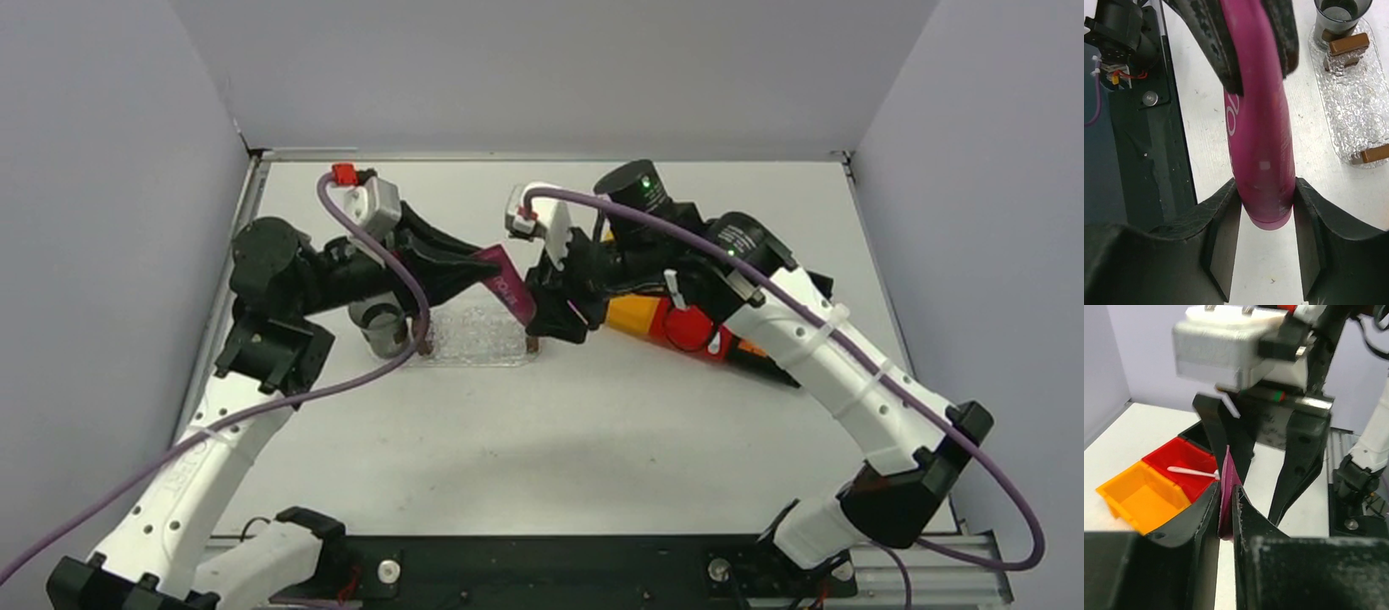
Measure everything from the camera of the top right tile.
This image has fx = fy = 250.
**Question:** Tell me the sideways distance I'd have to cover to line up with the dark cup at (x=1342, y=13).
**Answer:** About 12.3 cm right, I think.

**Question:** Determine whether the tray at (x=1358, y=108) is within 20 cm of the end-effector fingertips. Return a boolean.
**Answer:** False

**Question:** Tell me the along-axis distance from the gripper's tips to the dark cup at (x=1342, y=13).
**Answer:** About 36.4 cm along the axis.

